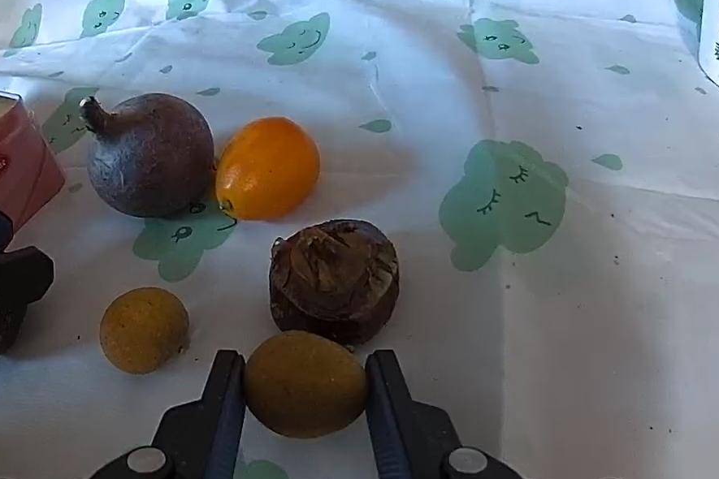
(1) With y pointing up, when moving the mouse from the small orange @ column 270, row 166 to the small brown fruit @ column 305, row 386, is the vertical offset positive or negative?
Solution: Negative.
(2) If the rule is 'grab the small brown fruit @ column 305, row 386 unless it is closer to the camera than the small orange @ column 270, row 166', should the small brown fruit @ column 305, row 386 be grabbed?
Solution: No.
